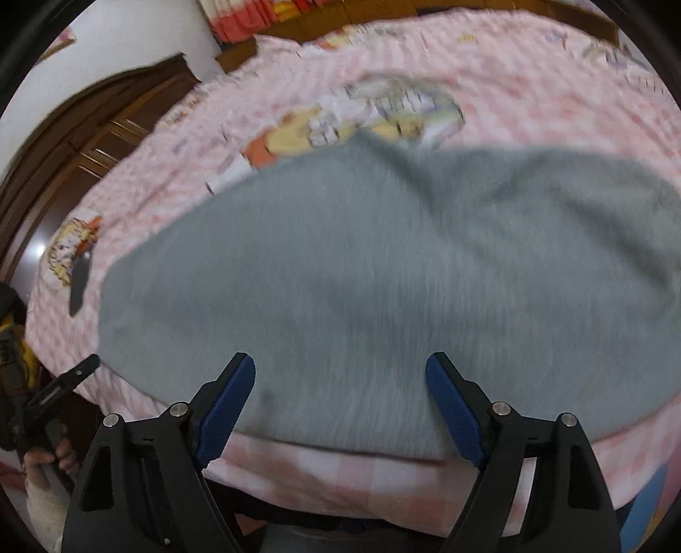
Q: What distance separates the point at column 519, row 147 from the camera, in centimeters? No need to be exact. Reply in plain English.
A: The distance from the camera to the point at column 519, row 147 is 12 cm.
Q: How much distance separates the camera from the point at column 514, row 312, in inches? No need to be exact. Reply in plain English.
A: Looking through the camera, the point at column 514, row 312 is about 4 in away.
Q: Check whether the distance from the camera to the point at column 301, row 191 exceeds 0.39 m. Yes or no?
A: no
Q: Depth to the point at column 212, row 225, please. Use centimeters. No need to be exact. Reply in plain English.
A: From the viewpoint of this photo, the point at column 212, row 225 is 19 cm away.
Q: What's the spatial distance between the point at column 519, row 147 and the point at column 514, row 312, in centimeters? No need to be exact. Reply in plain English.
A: Taking depth into account, the point at column 519, row 147 and the point at column 514, row 312 are 11 cm apart.
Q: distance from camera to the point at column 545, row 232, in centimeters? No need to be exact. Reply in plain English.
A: The distance between the lens and the point at column 545, row 232 is 11 cm.
